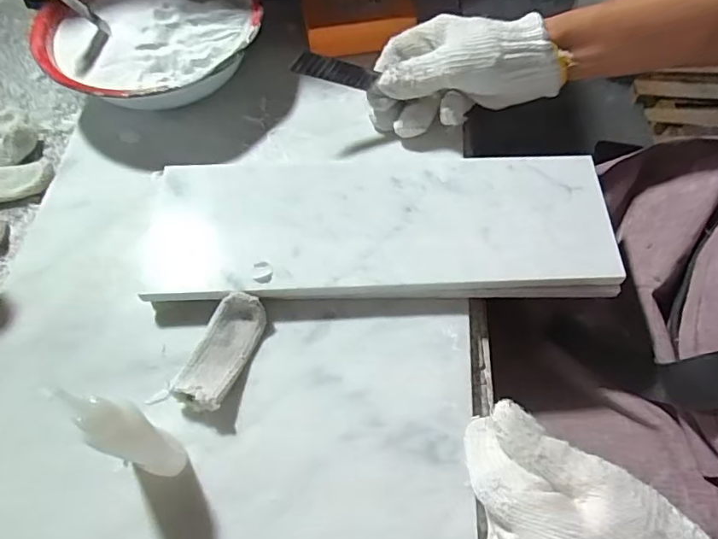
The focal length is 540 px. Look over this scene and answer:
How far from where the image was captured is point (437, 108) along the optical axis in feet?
1.358

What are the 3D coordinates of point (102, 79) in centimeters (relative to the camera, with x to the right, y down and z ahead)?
(-18.3, -13.7, 41.1)

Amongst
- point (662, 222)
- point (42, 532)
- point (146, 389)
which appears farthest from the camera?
point (662, 222)

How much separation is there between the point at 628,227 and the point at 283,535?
328 millimetres

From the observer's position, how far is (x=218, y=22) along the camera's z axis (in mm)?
431

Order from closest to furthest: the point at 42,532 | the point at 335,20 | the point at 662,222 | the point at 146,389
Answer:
1. the point at 42,532
2. the point at 146,389
3. the point at 662,222
4. the point at 335,20

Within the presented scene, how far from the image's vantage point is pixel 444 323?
340mm

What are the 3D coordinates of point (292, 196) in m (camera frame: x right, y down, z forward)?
(-0.044, -0.049, 0.374)

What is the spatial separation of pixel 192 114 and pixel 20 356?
8.43 inches

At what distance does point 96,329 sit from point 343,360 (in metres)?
0.157

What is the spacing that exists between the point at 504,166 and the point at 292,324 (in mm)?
185

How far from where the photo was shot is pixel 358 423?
0.310m

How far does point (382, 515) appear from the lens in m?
0.284

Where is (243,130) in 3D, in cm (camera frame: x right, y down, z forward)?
(-9.0, -11.0, 43.9)

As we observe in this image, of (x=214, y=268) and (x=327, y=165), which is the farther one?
(x=327, y=165)

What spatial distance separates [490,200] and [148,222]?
9.30 inches

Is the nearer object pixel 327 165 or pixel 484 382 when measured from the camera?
pixel 484 382

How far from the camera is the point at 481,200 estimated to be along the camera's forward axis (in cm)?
36.5

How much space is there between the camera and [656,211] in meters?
0.390

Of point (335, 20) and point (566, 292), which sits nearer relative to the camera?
point (566, 292)

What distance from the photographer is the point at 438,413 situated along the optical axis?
30.9cm

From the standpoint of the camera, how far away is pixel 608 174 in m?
0.440

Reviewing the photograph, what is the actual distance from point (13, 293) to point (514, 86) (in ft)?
1.203
